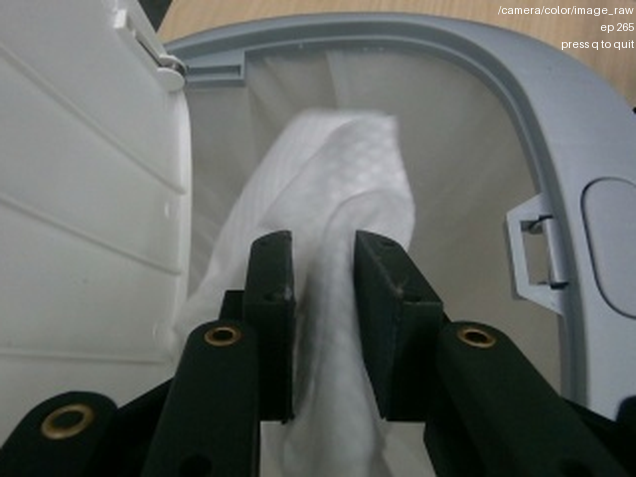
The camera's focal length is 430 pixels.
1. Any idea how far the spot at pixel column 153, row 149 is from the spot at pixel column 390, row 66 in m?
Estimated: 0.097 meters.
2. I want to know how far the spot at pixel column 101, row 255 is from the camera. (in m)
About 0.123 meters from the camera.
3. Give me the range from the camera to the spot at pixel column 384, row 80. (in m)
Somewhere near 0.178 meters.
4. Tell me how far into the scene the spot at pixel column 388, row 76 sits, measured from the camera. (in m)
Maybe 0.176 meters.
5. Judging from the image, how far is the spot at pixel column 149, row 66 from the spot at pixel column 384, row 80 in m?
Somewhere around 0.091 meters.
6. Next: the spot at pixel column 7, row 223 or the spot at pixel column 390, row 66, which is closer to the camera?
The spot at pixel column 7, row 223 is closer.
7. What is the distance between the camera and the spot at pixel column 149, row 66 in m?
Approximately 0.151 meters.
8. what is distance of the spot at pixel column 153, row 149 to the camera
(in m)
It's 0.152 meters away.
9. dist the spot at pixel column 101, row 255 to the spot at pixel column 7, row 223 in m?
It's about 0.033 meters.
